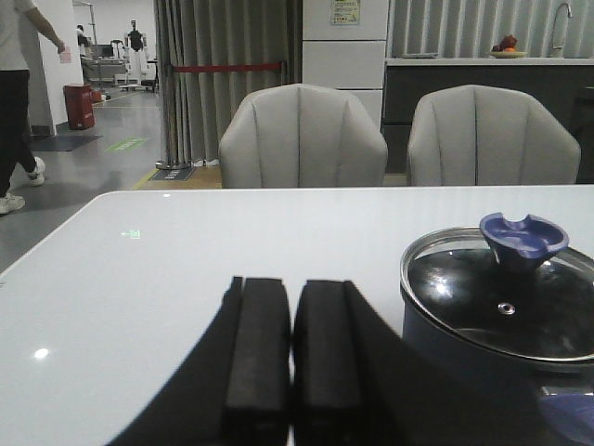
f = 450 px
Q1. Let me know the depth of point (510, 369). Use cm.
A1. I'd say 28.3 cm.

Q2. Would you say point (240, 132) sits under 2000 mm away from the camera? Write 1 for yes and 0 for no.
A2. 1

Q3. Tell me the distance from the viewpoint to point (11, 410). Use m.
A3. Maybe 0.354 m.

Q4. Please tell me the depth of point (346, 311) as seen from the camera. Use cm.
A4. The depth is 9.6 cm.

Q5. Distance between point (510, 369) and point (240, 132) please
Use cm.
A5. approx 105.6 cm

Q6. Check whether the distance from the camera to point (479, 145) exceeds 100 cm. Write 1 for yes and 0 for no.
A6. 1

